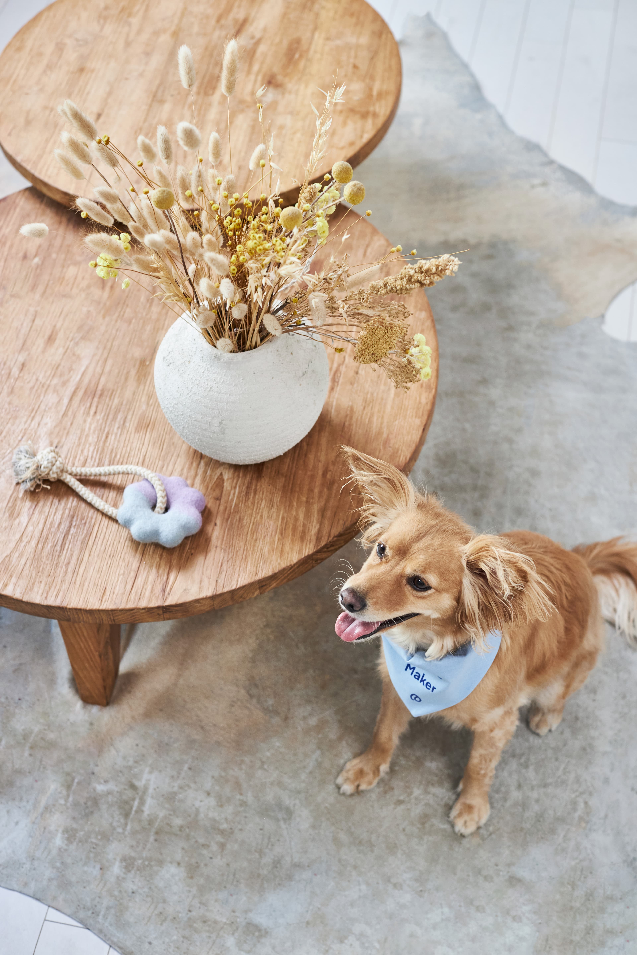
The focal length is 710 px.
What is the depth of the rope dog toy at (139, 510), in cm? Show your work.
Opposite edges: (13, 469), (201, 520)
Physical size ≈ 35.6 cm
Size in pixels = √((201 - 13)² + (520 - 469)²) = 195 px
Depth = focal length × physical size / size in pixels = 710 × 35.6 / 195 = 129.6 cm
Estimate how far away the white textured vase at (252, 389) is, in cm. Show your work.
Opposite edges: (154, 387), (328, 387)
Physical size ≈ 29.7 cm
Size in pixels = 328 - 154 = 174 px
Depth = focal length × physical size / size in pixels = 710 × 29.7 / 174 = 121.2 cm
